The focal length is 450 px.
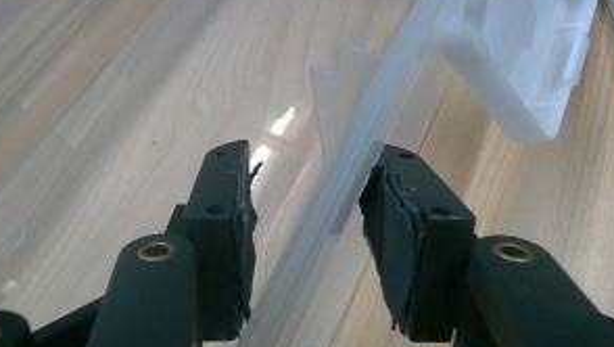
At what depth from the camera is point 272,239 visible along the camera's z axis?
18.5cm

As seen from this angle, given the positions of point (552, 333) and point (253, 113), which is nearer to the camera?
point (552, 333)

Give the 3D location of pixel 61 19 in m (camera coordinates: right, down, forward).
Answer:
(-0.152, -0.095, 0.272)

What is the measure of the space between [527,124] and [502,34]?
0.086ft

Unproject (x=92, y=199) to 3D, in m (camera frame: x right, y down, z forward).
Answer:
(-0.099, 0.012, 0.203)

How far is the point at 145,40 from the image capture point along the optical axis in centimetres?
25.5

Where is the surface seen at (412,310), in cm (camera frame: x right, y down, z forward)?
(2.0, 2.6, 8.5)

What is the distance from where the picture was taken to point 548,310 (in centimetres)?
6.4

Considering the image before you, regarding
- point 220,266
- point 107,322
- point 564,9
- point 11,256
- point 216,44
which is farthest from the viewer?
point 216,44

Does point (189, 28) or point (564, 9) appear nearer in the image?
point (564, 9)

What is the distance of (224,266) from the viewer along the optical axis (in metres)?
0.08

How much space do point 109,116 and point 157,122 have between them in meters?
0.03

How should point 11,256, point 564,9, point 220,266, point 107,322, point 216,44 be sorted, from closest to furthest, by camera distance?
1. point 107,322
2. point 220,266
3. point 564,9
4. point 11,256
5. point 216,44

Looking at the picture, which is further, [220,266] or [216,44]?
[216,44]

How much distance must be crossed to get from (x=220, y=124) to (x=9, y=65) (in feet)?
0.47

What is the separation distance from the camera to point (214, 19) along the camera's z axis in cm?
25.9

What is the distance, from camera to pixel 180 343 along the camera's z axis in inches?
2.22

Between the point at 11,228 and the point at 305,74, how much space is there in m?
0.16

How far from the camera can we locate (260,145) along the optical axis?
0.21m

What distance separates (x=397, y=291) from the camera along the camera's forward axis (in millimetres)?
89

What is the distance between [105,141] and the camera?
220 mm

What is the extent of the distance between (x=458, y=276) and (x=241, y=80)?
175 mm

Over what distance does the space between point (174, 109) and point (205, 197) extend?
15.1 centimetres
